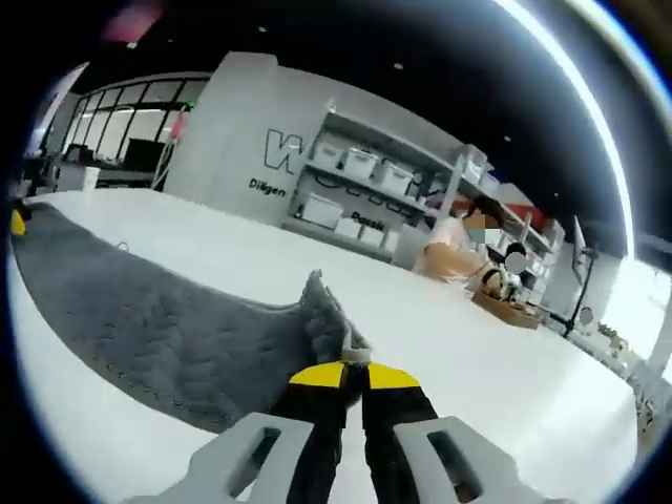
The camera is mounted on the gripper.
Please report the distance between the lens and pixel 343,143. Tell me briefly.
Roughly 239 centimeters.
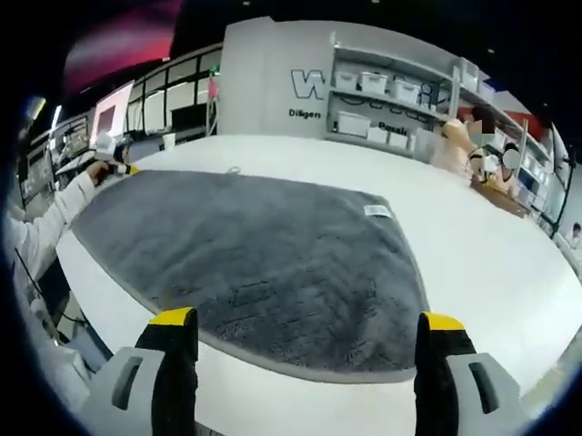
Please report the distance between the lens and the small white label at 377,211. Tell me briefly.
Roughly 31 centimeters.
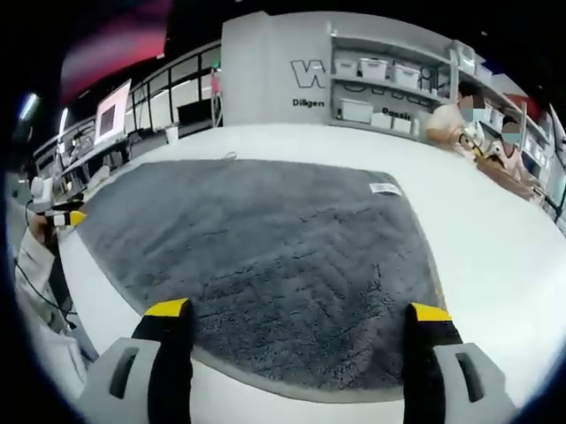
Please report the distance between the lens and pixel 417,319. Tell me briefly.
Roughly 7 centimeters.
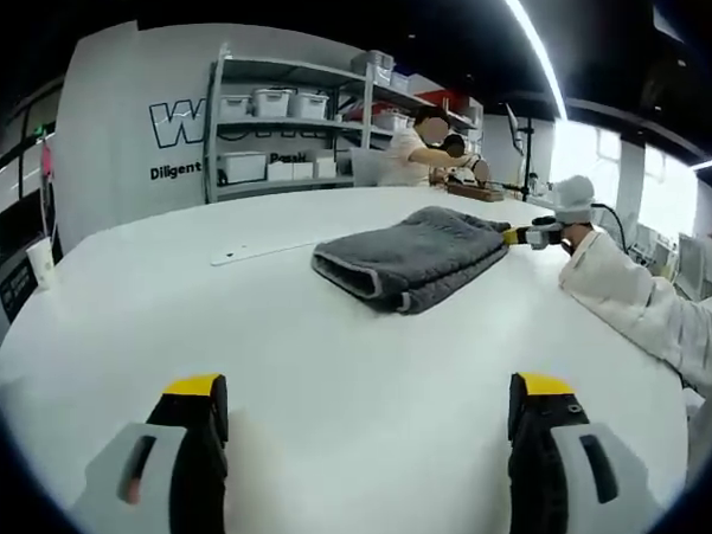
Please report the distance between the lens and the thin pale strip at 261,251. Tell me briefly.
Roughly 35 centimeters.
